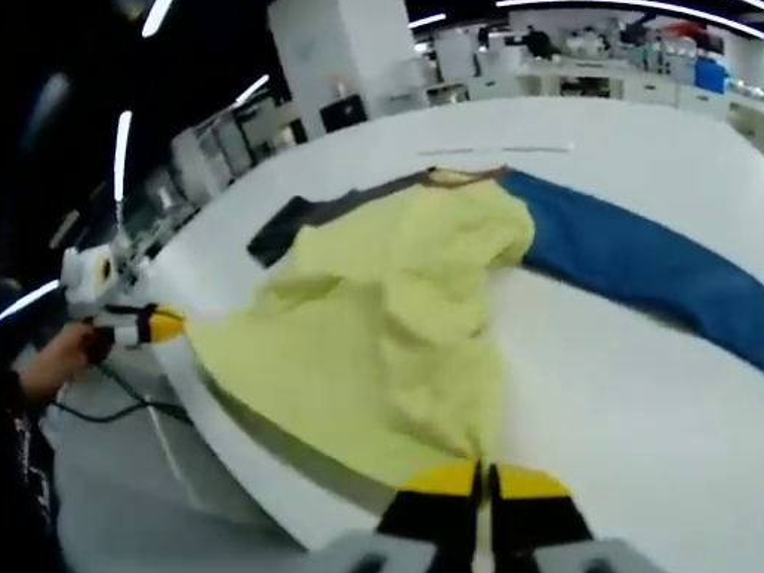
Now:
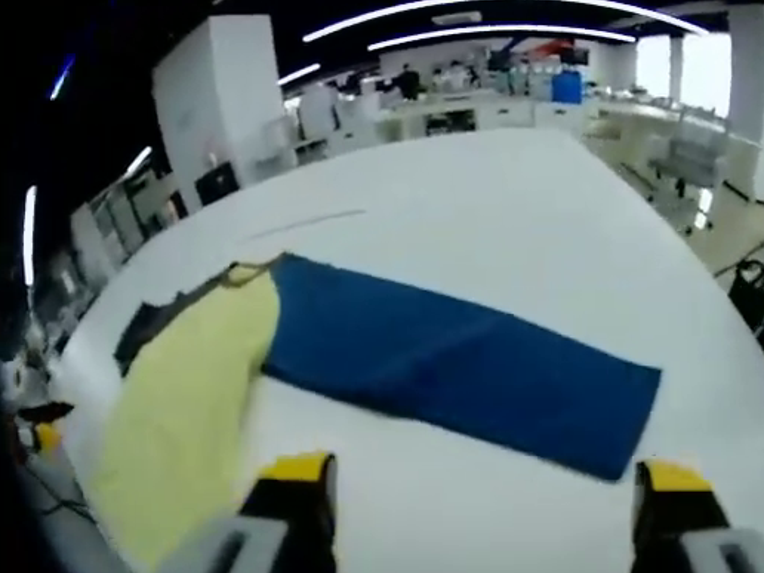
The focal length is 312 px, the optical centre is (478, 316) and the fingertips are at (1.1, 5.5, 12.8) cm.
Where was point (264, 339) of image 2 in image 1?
[517, 236]
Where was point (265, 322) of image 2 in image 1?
[512, 221]
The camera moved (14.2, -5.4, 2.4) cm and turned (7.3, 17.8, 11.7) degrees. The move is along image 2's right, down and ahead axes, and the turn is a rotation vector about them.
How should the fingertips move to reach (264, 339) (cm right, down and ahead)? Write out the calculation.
Same point in image 1: (517, 236)
Lens distortion: too large to triangulate
Estimated depth: about 24.1 cm
Right of the camera: about -20.0 cm
Down from the camera: about 2.2 cm
Offset = (right, down, depth) - fingertips = (-20.0, 2.2, 24.1) - (1.1, 5.5, 12.8) = (-21.1, -3.3, 11.3) cm
Between the fingers? no
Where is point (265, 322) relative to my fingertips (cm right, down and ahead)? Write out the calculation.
Same point in image 1: (512, 221)
Lens distortion: too large to triangulate
Estimated depth: about 26.2 cm
Right of the camera: about -21.5 cm
Down from the camera: about 0.6 cm
Offset = (right, down, depth) - fingertips = (-21.5, 0.6, 26.2) - (1.1, 5.5, 12.8) = (-22.6, -4.9, 13.4) cm
Between the fingers? no
